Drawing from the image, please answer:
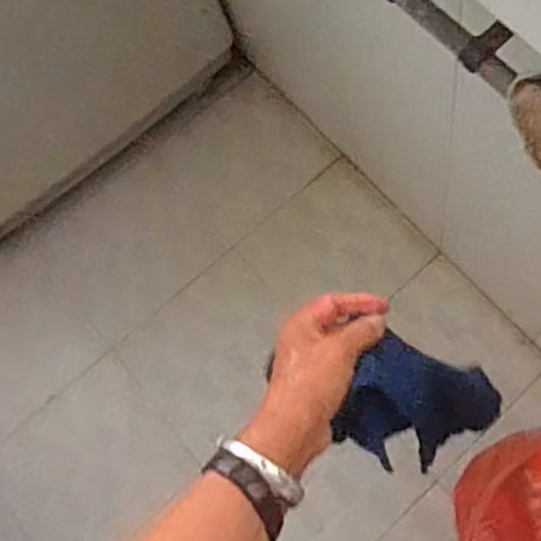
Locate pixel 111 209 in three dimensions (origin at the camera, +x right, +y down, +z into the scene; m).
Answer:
(-0.281, -0.119, 1.345)

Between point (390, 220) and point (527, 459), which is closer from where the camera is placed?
point (527, 459)

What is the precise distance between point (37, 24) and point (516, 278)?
90.8 cm

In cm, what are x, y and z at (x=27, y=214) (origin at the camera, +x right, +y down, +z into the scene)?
(-43.0, -11.1, 136.7)

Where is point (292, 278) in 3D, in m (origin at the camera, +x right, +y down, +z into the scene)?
(0.048, 0.009, 1.309)

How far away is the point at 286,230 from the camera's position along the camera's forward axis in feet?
4.352

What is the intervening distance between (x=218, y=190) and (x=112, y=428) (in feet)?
1.495

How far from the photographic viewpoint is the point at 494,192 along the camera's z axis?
114.5 cm

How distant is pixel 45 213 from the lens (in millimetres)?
1370

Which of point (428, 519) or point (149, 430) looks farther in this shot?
point (149, 430)

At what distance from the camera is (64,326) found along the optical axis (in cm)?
136.1

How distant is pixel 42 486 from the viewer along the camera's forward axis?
130.3 centimetres

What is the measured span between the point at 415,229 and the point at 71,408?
671 millimetres

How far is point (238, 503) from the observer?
0.420 metres

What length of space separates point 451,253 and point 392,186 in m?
0.161

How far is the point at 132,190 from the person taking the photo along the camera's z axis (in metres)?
1.351

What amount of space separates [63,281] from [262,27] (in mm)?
585

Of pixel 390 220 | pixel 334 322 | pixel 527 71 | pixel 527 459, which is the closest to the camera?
pixel 527 71

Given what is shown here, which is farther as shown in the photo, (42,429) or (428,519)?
(42,429)

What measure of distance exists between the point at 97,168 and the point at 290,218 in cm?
37.0

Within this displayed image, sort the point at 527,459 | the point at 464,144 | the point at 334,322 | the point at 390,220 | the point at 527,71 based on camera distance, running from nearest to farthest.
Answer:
1. the point at 527,71
2. the point at 334,322
3. the point at 527,459
4. the point at 464,144
5. the point at 390,220

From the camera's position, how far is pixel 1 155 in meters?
1.306

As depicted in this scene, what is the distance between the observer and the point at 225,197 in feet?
4.426
